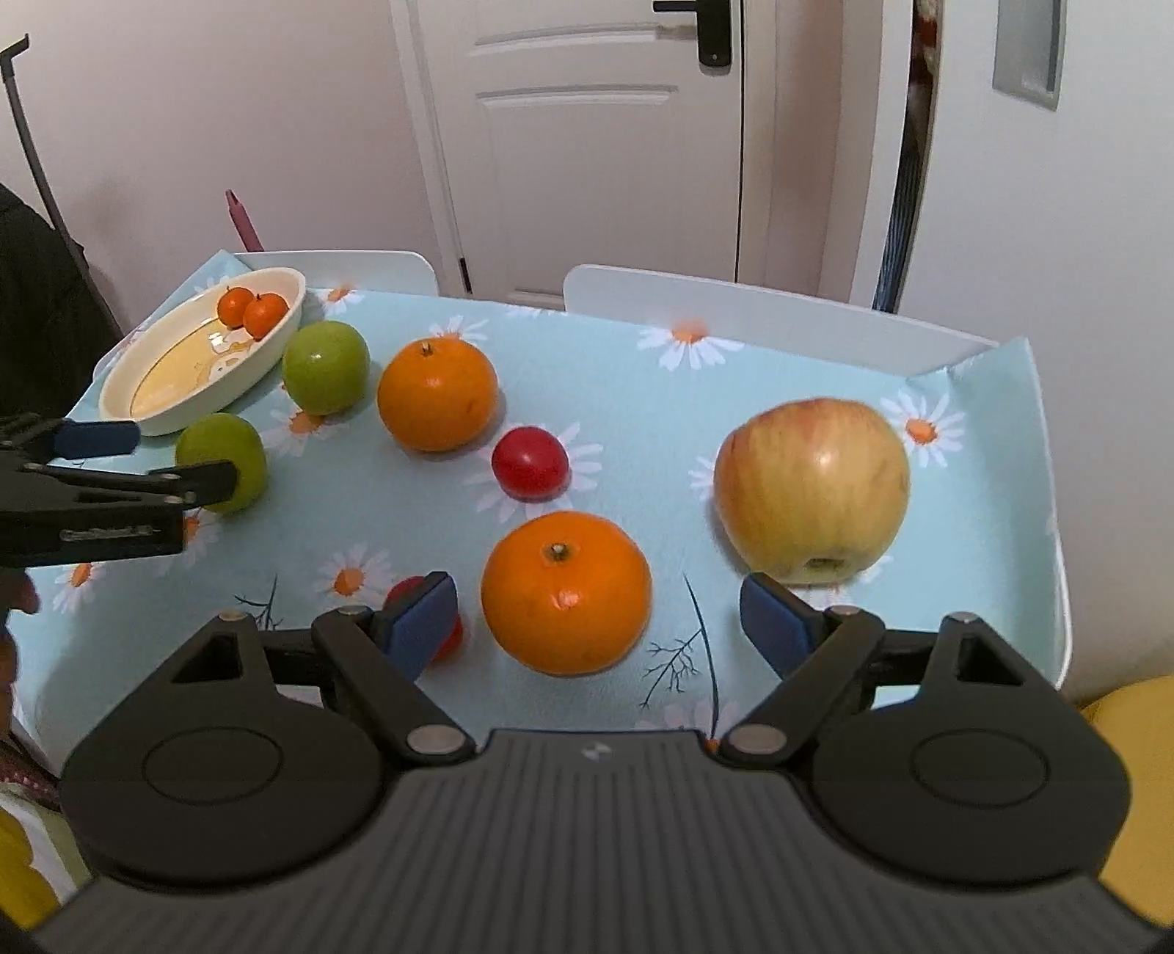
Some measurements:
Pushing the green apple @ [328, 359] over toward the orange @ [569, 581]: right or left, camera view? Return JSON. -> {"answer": "right"}
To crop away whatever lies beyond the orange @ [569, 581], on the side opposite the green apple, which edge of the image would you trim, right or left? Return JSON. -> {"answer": "right"}
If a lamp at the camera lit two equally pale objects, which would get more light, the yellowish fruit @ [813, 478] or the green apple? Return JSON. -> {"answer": "the yellowish fruit"}
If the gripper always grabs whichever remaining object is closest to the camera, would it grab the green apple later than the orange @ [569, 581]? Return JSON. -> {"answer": "yes"}
